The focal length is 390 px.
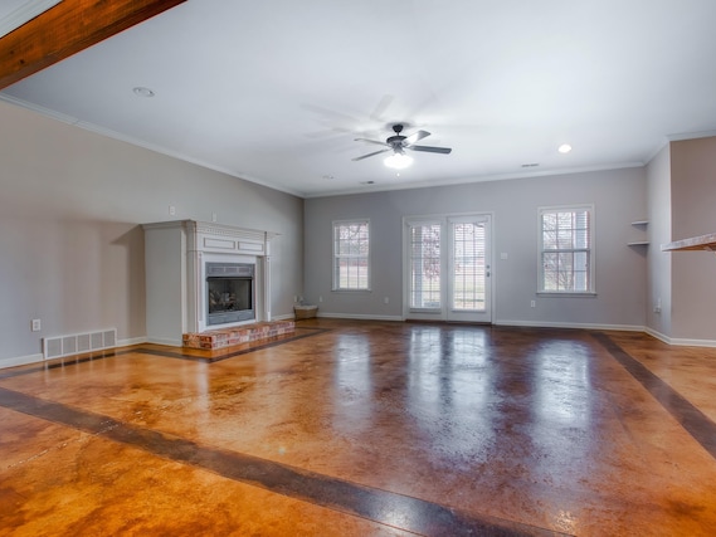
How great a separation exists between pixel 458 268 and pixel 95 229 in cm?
593

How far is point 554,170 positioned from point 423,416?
19.1 ft

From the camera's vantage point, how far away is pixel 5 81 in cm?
254

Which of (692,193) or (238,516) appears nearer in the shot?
(238,516)

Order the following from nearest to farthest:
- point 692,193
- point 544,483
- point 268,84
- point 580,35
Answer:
point 544,483 < point 580,35 < point 268,84 < point 692,193

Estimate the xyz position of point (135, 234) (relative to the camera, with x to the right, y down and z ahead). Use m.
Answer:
(-3.03, -0.46, 5.26)

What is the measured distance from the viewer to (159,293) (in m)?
5.27

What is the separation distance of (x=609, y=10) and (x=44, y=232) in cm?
558

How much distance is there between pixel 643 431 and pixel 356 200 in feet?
21.9

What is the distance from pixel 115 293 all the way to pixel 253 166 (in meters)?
2.92

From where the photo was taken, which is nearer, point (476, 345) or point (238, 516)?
point (238, 516)

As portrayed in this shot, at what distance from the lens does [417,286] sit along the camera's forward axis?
7898 mm

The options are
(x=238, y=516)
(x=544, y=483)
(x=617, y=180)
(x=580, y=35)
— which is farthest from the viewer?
(x=617, y=180)

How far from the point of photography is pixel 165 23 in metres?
2.76

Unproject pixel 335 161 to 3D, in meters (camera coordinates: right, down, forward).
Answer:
(-0.37, -1.72, 6.27)

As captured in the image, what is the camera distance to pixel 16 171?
4.01m

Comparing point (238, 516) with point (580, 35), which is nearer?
point (238, 516)

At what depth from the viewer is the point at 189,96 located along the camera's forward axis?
392 cm

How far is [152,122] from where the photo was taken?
4.59 meters

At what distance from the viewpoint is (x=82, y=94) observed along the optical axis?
384cm

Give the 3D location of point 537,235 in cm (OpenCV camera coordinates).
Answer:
(320, -59, 703)

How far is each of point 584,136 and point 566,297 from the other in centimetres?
285

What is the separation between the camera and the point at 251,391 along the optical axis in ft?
10.5
